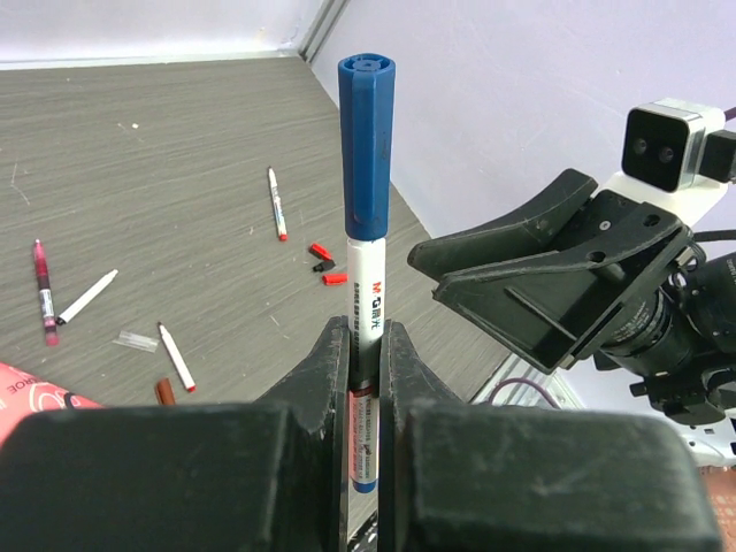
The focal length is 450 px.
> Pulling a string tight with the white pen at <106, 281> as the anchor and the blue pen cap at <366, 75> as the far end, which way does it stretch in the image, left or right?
Right.
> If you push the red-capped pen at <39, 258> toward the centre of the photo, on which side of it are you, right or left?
Left.
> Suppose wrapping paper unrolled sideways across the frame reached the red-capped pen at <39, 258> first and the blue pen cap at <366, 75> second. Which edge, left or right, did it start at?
Left.
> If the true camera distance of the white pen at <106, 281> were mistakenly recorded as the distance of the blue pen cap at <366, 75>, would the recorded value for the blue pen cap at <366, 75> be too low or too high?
Too high.
